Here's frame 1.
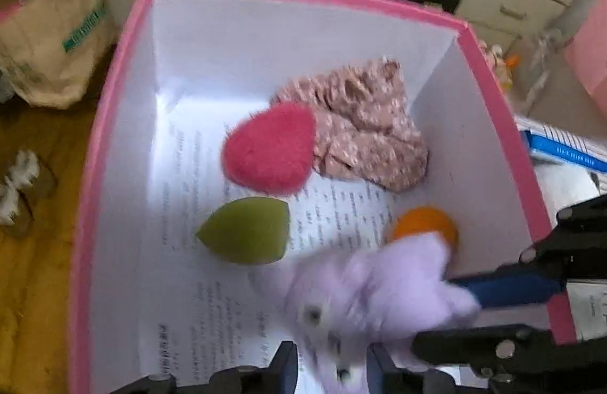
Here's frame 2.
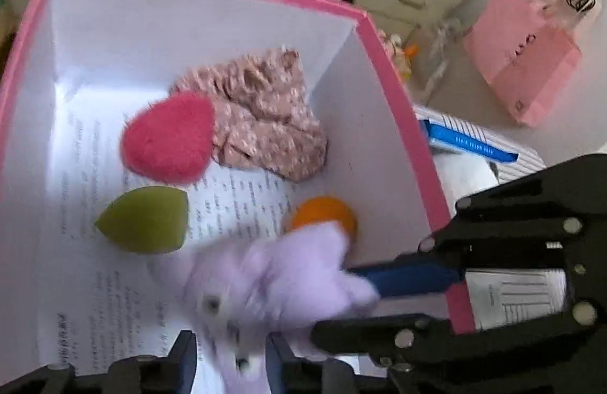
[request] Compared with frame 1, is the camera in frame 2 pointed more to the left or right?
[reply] Right
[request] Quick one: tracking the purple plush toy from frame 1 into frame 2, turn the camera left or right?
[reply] Left
